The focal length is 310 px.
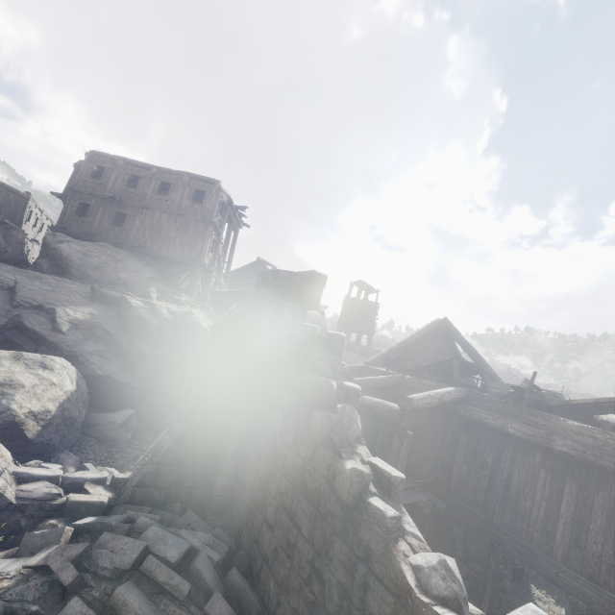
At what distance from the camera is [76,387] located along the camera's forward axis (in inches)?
354

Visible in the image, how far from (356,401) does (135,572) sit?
3.72 meters

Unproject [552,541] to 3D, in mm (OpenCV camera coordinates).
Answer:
(5229, 5003, 6574)

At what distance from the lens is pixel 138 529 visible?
482 cm

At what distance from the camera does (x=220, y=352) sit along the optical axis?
6340 millimetres

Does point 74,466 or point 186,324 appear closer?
point 74,466

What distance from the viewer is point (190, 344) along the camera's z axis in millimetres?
11969

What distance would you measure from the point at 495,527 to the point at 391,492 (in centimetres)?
583

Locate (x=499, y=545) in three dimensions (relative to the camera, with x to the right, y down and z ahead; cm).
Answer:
(451, 560, 724)

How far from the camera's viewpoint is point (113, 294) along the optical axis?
45.8 feet

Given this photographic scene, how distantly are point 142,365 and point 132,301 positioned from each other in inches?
124

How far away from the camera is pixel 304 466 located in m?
4.53

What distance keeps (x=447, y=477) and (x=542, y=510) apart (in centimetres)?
222

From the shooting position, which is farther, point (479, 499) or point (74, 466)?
point (479, 499)

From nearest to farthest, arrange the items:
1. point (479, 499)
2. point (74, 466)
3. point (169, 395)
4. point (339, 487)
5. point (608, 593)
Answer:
point (339, 487)
point (608, 593)
point (74, 466)
point (479, 499)
point (169, 395)

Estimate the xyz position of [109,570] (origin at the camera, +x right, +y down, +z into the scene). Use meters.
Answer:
(-2.57, 3.41, 3.99)

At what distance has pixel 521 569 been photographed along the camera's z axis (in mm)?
9570

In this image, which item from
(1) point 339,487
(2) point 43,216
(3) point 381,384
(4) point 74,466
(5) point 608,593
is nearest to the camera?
(1) point 339,487

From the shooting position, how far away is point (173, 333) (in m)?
12.4

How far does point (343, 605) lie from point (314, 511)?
96cm

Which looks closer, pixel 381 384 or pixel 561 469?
pixel 561 469

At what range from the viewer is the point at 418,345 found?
49.4 feet

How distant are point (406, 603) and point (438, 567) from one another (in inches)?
17.1
